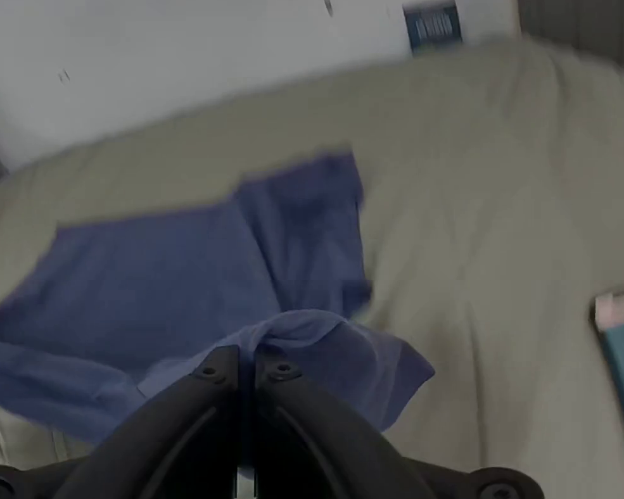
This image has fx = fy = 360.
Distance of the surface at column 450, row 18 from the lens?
0.950 meters.
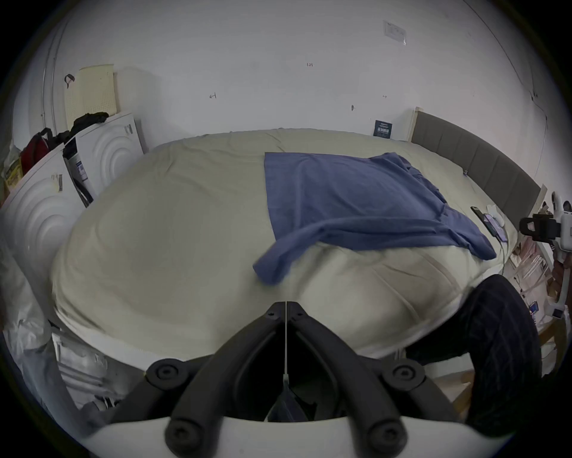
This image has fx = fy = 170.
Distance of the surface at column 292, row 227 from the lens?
0.306 meters.
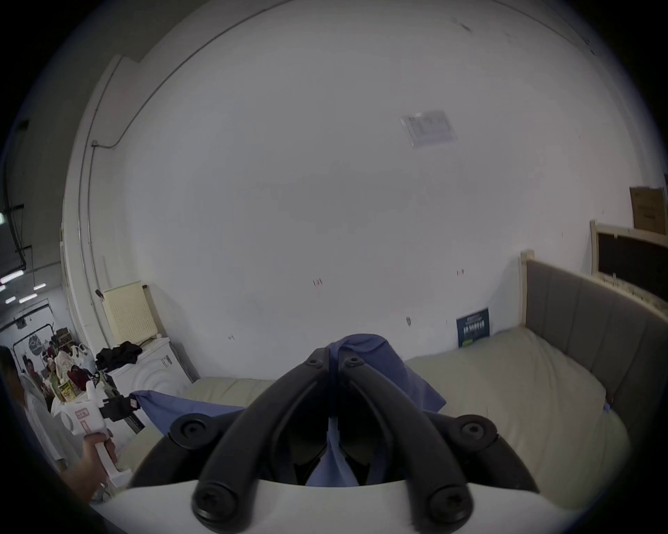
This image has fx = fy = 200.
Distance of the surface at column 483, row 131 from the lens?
0.586 meters.
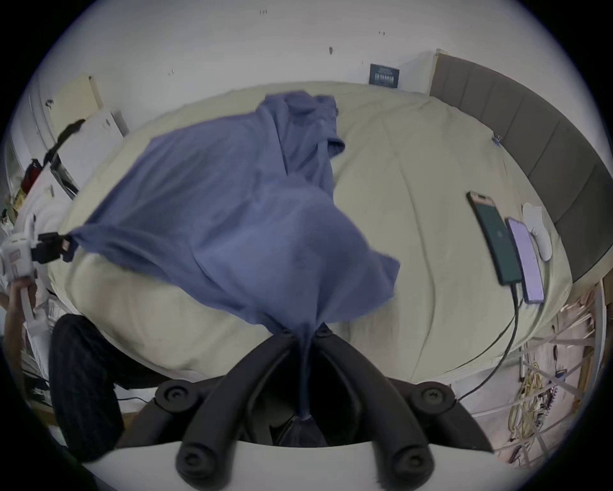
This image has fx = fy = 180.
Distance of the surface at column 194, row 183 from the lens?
0.245 meters.
